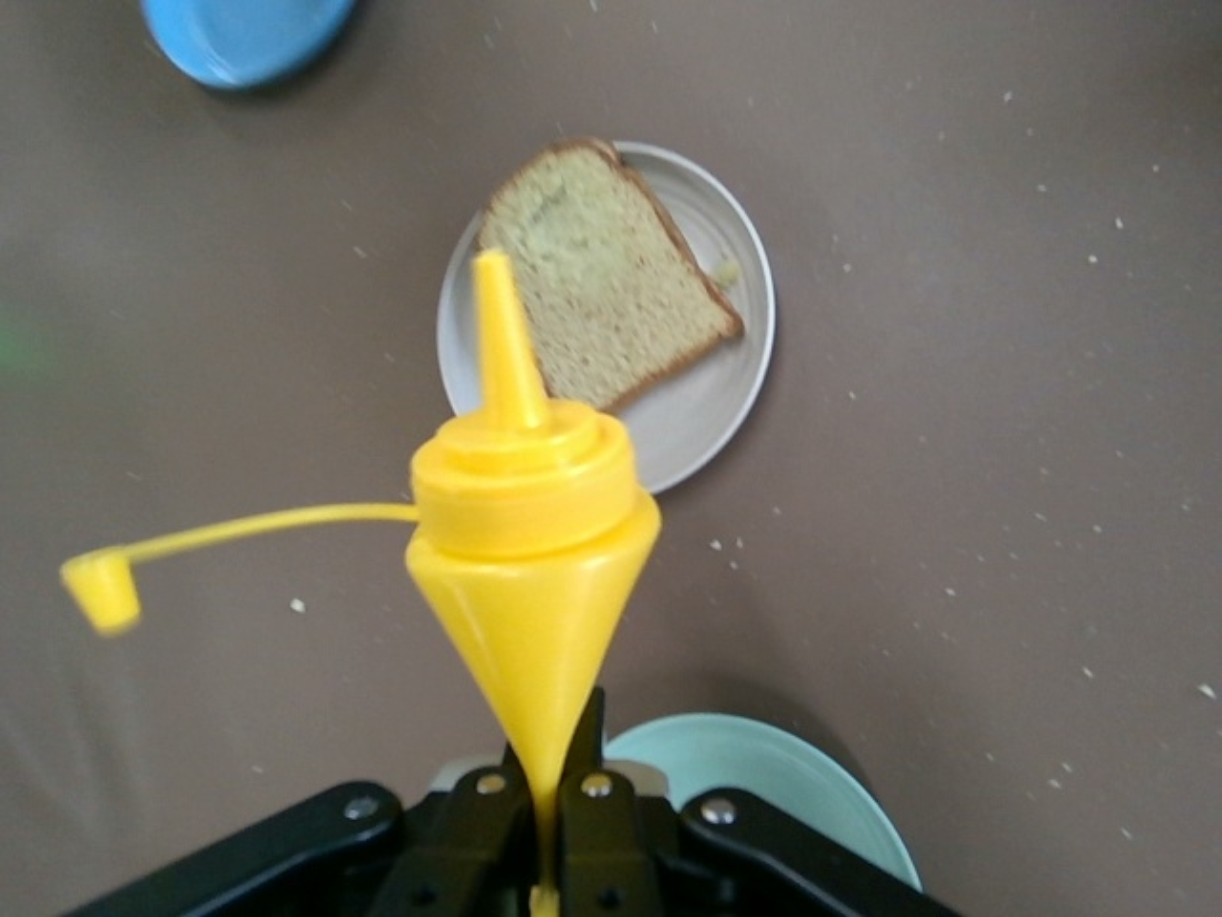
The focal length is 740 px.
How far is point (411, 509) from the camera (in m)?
0.473
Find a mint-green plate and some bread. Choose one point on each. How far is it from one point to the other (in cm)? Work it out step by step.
Mint-green plate: pixel (802, 774), depth ≈ 37.3 cm
Bread: pixel (602, 279), depth ≈ 40.1 cm
Difference in the image plane ≈ 27.7 cm
Depth difference = 40.1 - 37.3 = 2.8 cm
Straight-line distance = √(difference in the image plane² + depth difference²) = √(27.7² + 2.8²) = 27.8 cm
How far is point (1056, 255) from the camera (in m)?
0.351
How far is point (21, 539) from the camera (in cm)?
60.9
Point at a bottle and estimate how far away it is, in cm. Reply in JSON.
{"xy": [537, 554], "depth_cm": 11.2}
